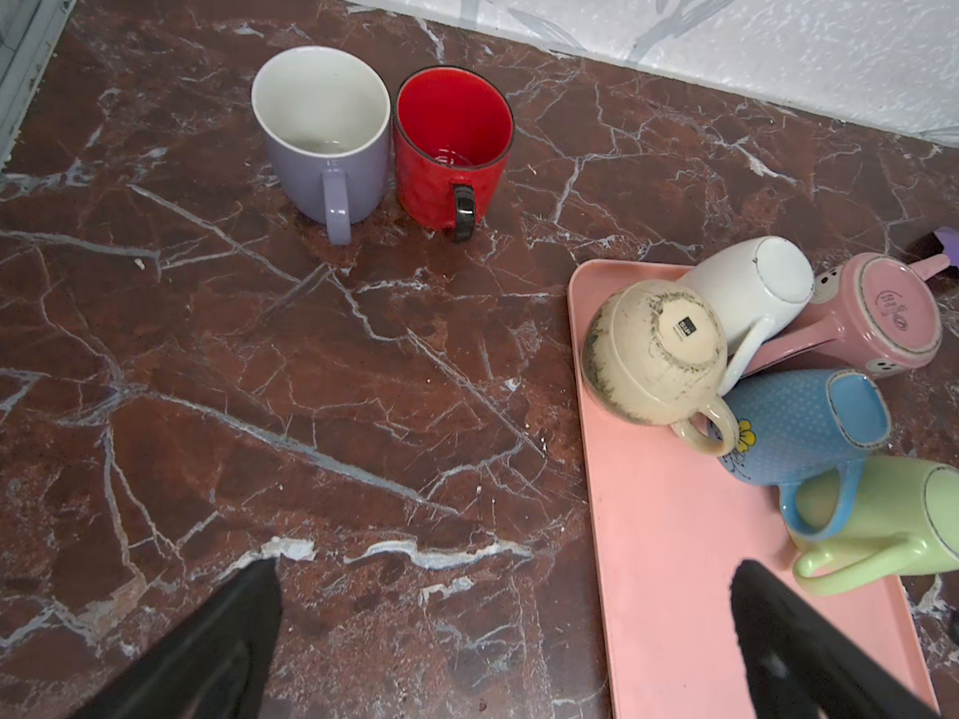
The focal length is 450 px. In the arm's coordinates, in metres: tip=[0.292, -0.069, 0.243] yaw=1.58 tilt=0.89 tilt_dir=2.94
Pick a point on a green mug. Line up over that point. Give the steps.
Green mug: pixel (915, 530)
Where the gripper would land: (419, 554)
Offset right in the image ≈ 0.309 m
Offset up in the image ≈ 0.012 m
Image right, in the arm's axes = (cos(yaw), sin(yaw)) = (cos(1.58), sin(1.58)) = (-0.009, 1.000)
Image up, in the arm's axes = (-sin(yaw), cos(yaw)) = (-1.000, -0.009)
Move = offset right × image right + offset up × image up = 0.309 × (-0.009, 1.000) + 0.012 × (-1.000, -0.009) = (-0.015, 0.309) m
New position = tip + move = (0.292, -0.069) + (-0.015, 0.309) = (0.277, 0.240) m
Length of the move = √((-0.015)² + 0.309²) = 0.309 m
Lined up before moving (within 0.02 m)? 0.309 ≥ 0.02, so no
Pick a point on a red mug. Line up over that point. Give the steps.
Red mug: pixel (453, 116)
Where the gripper would land: (419, 554)
Offset right in the image ≈ 0.001 m
Offset up in the image ≈ 0.306 m
Image right, in the arm's axes = (cos(yaw), sin(yaw)) = (cos(1.58), sin(1.58)) = (-0.009, 1.000)
Image up, in the arm's axes = (-sin(yaw), cos(yaw)) = (-1.000, -0.009)
Move = offset right × image right + offset up × image up = 0.001 × (-0.009, 1.000) + 0.306 × (-1.000, -0.009) = (-0.306, -0.002) m
New position = tip + move = (0.292, -0.069) + (-0.306, -0.002) = (-0.014, -0.071) m
Length of the move = √((-0.306)² + (-0.002)²) = 0.306 m
Lined up before moving (within 0.02 m)? 0.306 ≥ 0.02, so no
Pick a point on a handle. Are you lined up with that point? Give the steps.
Handle: pixel (333, 177)
Where the gripper would land: (419, 554)
Offset right in the image ≈ -0.077 m
Offset up in the image ≈ 0.215 m
Image right, in the arm's axes = (cos(yaw), sin(yaw)) = (cos(1.58), sin(1.58)) = (-0.009, 1.000)
Image up, in the arm's axes = (-sin(yaw), cos(yaw)) = (-1.000, -0.009)
Move = offset right × image right + offset up × image up = -0.077 × (-0.009, 1.000) + 0.215 × (-1.000, -0.009) = (-0.214, -0.079) m
New position = tip + move = (0.292, -0.069) + (-0.214, -0.079) = (0.078, -0.148) m
Length of the move = √((-0.214)² + (-0.079)²) = 0.228 m
Lined up (within 0.02 m)? 0.228 ≥ 0.02, so no
